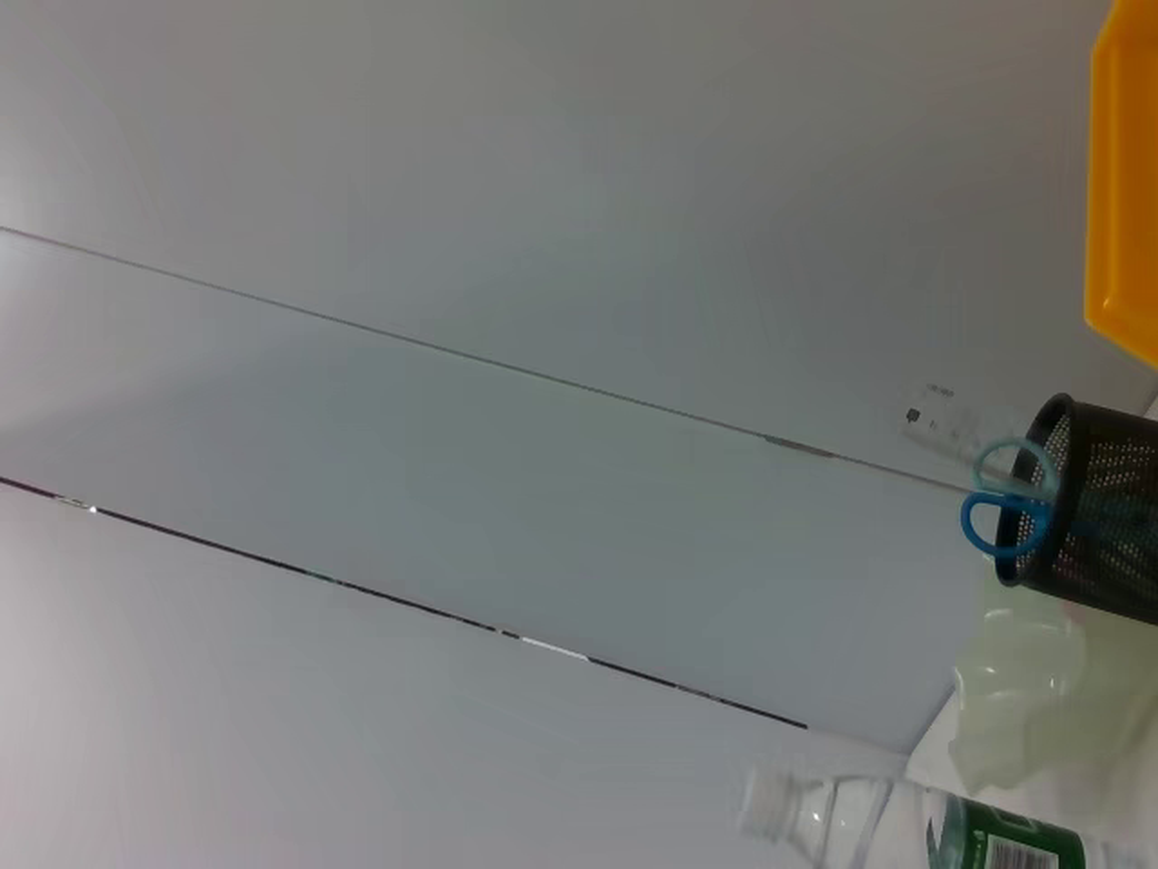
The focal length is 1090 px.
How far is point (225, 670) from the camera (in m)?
1.068
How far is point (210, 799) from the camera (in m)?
0.991
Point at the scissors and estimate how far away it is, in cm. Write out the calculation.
Location: (1006, 493)
Edges: (994, 556), (1025, 441)
Span in pixels = √((1025 − 994)² + (556 − 441)²) = 119 px
Physical span ≈ 5.3 cm
Distance = focal length × physical span ÷ span in pixels = 1090 × 5.3 ÷ 119 = 48.5 cm
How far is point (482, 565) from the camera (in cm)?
102.6
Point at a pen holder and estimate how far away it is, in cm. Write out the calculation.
Location: (1095, 560)
Edges: (1074, 599), (1122, 413)
Span in pixels = √((1122 − 1074)² + (599 − 413)²) = 192 px
Physical span ≈ 7.6 cm
Distance = focal length × physical span ÷ span in pixels = 1090 × 7.6 ÷ 192 = 43.1 cm
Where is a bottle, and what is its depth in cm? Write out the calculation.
Location: (838, 822)
Edges: (740, 817), (1084, 836)
Span in pixels = √((1084 − 740)² + (836 − 817)²) = 345 px
Physical span ≈ 15.4 cm
Distance = focal length × physical span ÷ span in pixels = 1090 × 15.4 ÷ 345 = 48.7 cm
